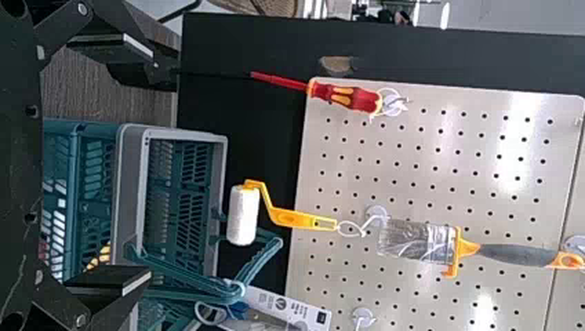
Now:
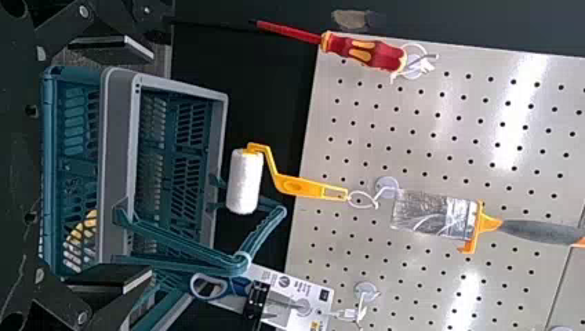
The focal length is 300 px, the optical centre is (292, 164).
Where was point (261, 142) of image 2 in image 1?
[257, 179]
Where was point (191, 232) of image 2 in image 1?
[195, 264]
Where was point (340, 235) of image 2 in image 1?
[335, 262]
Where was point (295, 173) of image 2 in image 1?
[291, 205]
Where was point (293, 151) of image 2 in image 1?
[290, 184]
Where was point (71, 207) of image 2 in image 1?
[87, 244]
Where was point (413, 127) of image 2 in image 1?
[397, 159]
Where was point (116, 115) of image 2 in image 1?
[129, 164]
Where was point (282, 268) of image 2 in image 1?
[282, 296]
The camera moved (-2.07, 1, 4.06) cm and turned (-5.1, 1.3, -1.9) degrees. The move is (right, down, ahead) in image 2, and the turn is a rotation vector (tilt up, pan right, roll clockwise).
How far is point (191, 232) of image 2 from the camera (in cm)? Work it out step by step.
Same point in image 1: (195, 264)
Lens distortion: small
Corrected for the turn = (195, 264) rotated by (5.1, -1.3, 1.9) degrees = (187, 232)
Shift in x = 187 − 191 = -4 px, too small to triangulate
Depth ≈ 46.4 cm
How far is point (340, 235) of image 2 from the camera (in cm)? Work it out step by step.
Same point in image 1: (335, 262)
Lens distortion: small
Corrected for the turn = (335, 262) rotated by (5.1, -1.3, 1.9) degrees = (324, 234)
Shift in x = 324 − 340 = -16 px
Pixels from centre = 324 − 292 = 32 px
Depth = (focal length × move right − pixels from centre × move ahead) ÷ shift = (300 × (-2.07) − 32 × 4.06) ÷ (-16) = (-621 − 129.92) ÷ (-16) = -750.92 ÷ (-16) = 46.9 cm
